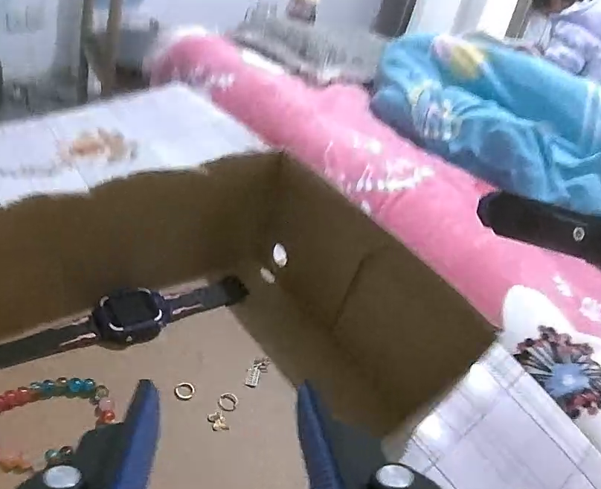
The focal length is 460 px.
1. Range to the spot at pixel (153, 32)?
114.2 cm
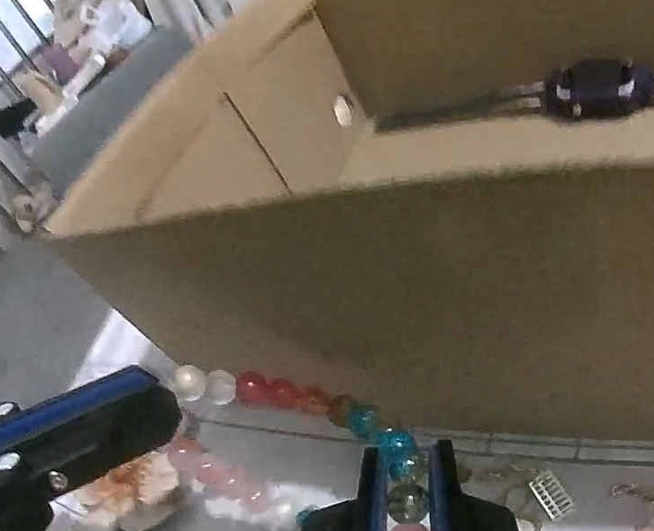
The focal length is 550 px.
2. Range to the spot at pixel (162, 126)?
20.5 cm
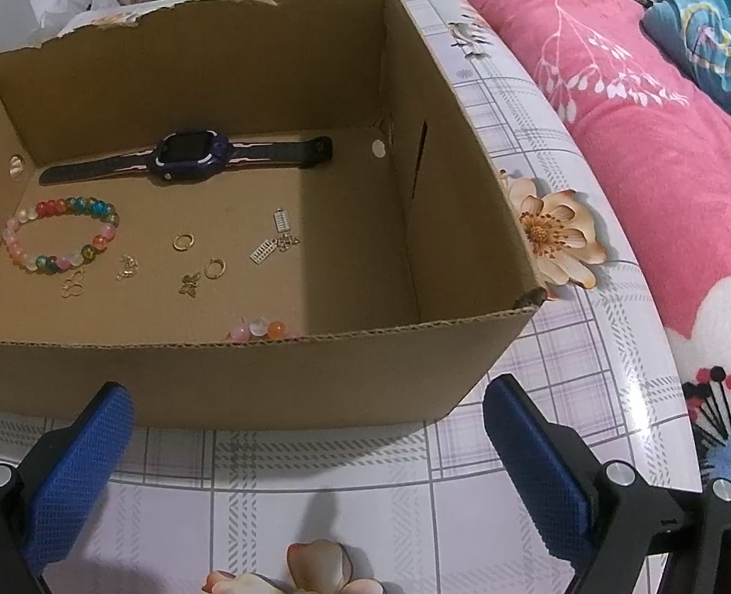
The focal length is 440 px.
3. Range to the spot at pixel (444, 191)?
16.8 cm
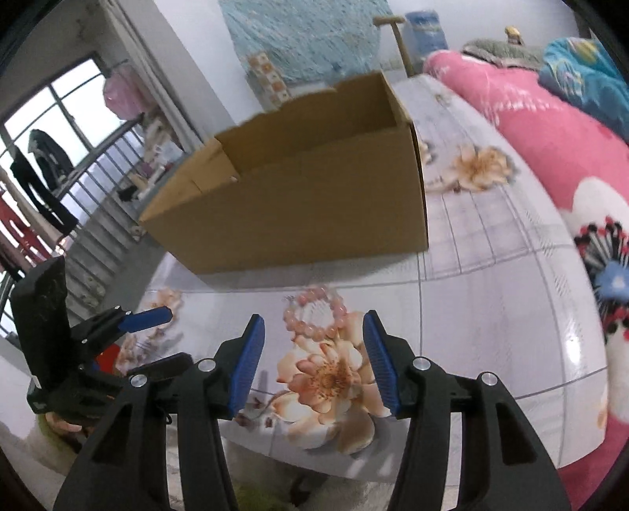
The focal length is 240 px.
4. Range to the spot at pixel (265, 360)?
19.0 cm
